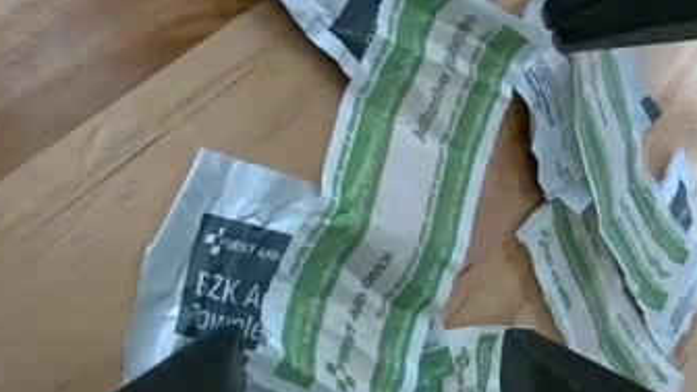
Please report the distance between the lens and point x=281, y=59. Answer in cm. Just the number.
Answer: 11.4
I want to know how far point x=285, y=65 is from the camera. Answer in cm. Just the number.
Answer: 11.4
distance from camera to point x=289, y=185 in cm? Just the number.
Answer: 11.5
